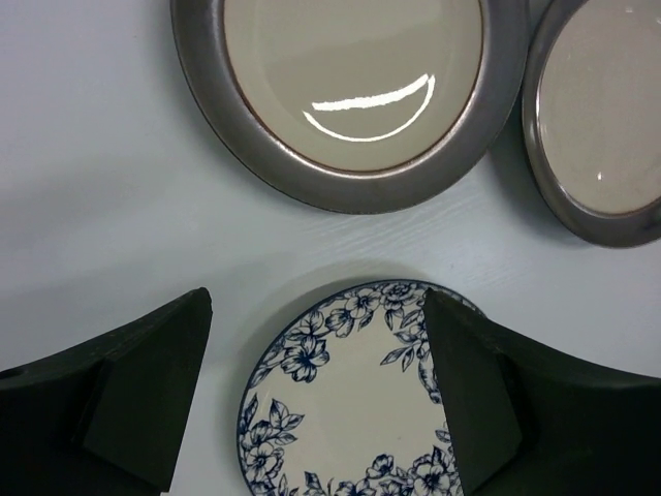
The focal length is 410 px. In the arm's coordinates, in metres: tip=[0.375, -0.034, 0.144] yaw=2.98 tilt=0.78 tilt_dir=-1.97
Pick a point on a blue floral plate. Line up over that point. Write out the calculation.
Blue floral plate: at (343, 415)
Going straight down, the gripper lands at: (278, 253)
Offset right in the image ≈ 0.047 m
Offset up in the image ≈ -0.127 m
Image right, in the arm's axes = (cos(yaw), sin(yaw)) = (cos(2.98), sin(2.98)) = (-0.987, 0.161)
Image up, in the arm's axes = (-sin(yaw), cos(yaw)) = (-0.161, -0.987)
Move = offset right × image right + offset up × image up = 0.047 × (-0.987, 0.161) + (-0.127) × (-0.161, -0.987) = (-0.026, 0.133) m
Target = tip + move = (0.375, -0.034) + (-0.026, 0.133) = (0.349, 0.099) m
Distance to move = √((-0.026)² + 0.133²) = 0.136 m
Lined up before moving (within 0.02 m)? 0.136 ≥ 0.02, so no
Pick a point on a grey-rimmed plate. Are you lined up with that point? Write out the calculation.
Grey-rimmed plate: at (396, 188)
Going straight down, the gripper lands at: (278, 253)
Offset right in the image ≈ 0.076 m
Offset up in the image ≈ 0.044 m
Image right, in the arm's axes = (cos(yaw), sin(yaw)) = (cos(2.98), sin(2.98)) = (-0.987, 0.161)
Image up, in the arm's axes = (-sin(yaw), cos(yaw)) = (-0.161, -0.987)
Move = offset right × image right + offset up × image up = 0.076 × (-0.987, 0.161) + 0.044 × (-0.161, -0.987) = (-0.082, -0.031) m
Target = tip + move = (0.375, -0.034) + (-0.082, -0.031) = (0.293, -0.065) m
Distance to move = √((-0.082)² + (-0.031)²) = 0.088 m
Lined up (within 0.02 m)? 0.088 ≥ 0.02, so no
